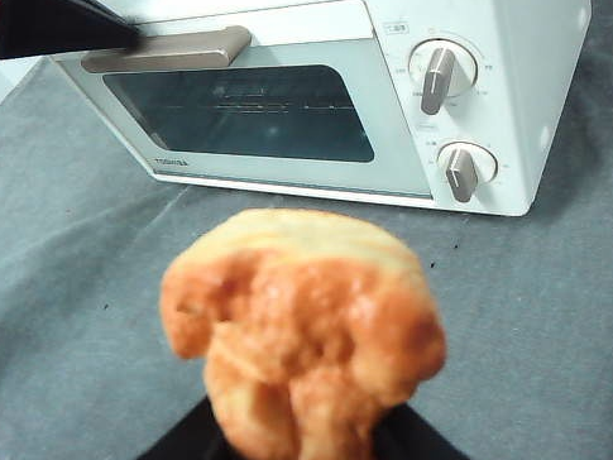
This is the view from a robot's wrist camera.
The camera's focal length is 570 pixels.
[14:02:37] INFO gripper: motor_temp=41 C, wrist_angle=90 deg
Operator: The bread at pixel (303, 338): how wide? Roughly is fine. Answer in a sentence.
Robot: From the image, the width of the bread at pixel (303, 338) is estimated at 4 centimetres.
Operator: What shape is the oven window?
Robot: A rectangle with rounded corners
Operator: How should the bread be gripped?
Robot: Grip it gently so that it isn't crushed or torn.
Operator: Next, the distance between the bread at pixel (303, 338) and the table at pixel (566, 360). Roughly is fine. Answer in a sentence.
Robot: distance from the bread at pixel (303, 338) to the table at pixel (566, 360) is roughly 31 centimetres
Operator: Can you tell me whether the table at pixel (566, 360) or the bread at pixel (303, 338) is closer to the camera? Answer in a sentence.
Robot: The nearer to the camera, of the table at pixel (566, 360) and the bread at pixel (303, 338), is the bread.
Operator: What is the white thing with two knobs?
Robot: A toaster oven
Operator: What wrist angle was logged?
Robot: The logged wrist angle was 90 degrees.
